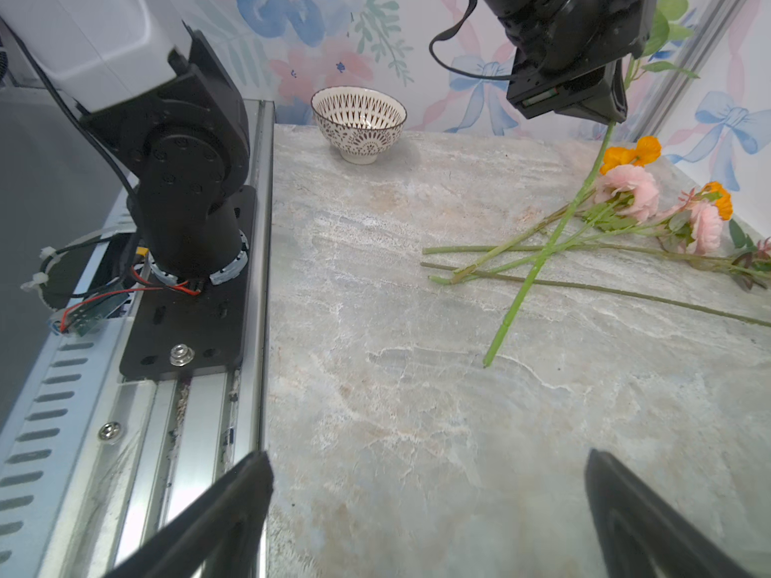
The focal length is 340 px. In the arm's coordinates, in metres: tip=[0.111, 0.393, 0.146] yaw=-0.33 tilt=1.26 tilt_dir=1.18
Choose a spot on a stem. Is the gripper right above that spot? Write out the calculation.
Stem: pixel (545, 255)
Where the gripper would land: (378, 552)
Error right in the image ≈ 0.160 m
Error up in the image ≈ 0.249 m
Image right, in the arm's axes = (cos(yaw), sin(yaw)) = (cos(-0.33), sin(-0.33)) = (0.946, -0.324)
Image up, in the arm's axes = (-sin(yaw), cos(yaw)) = (0.324, 0.946)
Move = error right × image right + error up × image up = 0.160 × (0.946, -0.324) + 0.249 × (0.324, 0.946) = (0.232, 0.184) m
Target = tip + move = (0.111, 0.393) + (0.232, 0.184) = (0.343, 0.577) m
Distance to move = √(0.232² + 0.184²) = 0.296 m
Lined up (within 0.02 m)? 0.296 ≥ 0.02, so no
